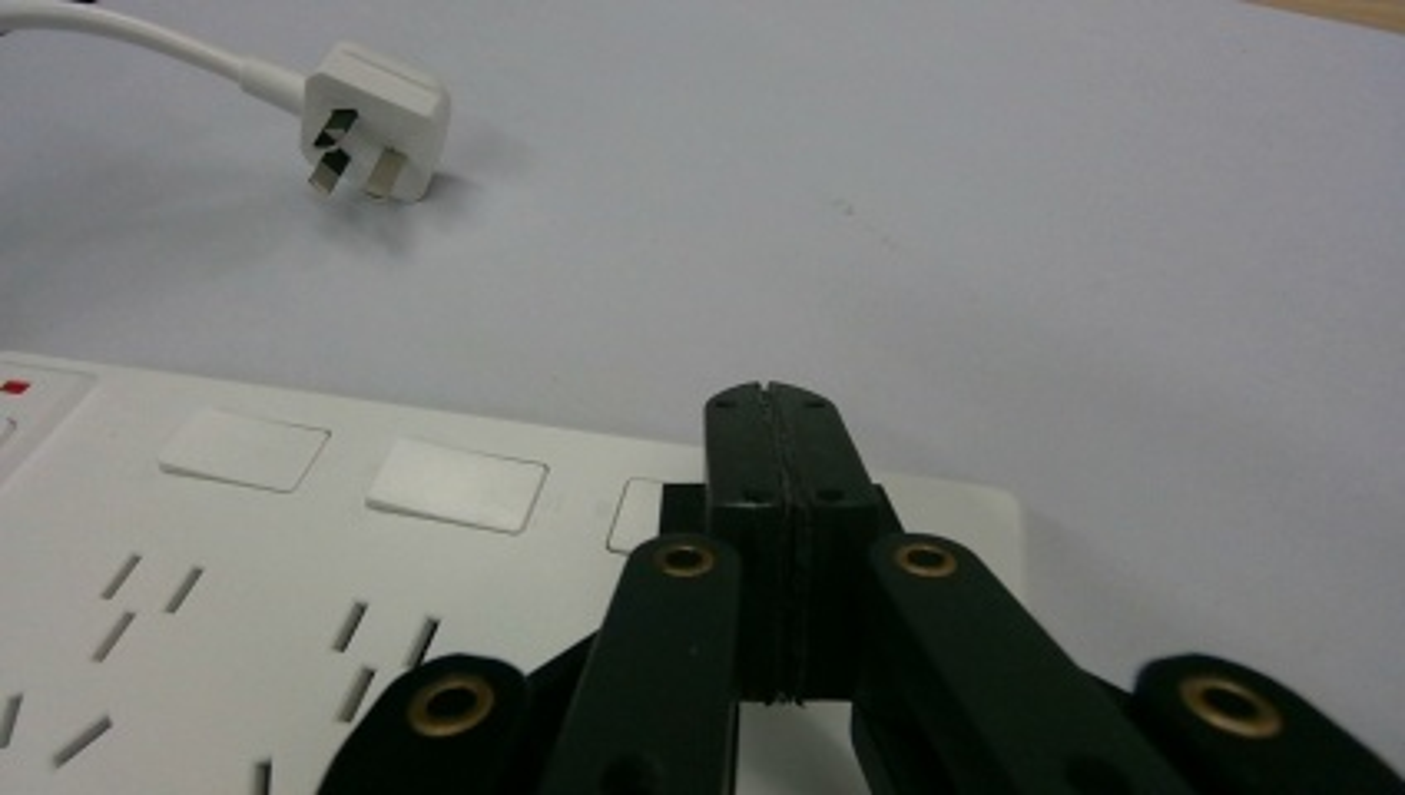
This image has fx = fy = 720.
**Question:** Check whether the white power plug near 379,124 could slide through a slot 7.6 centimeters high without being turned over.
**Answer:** Yes

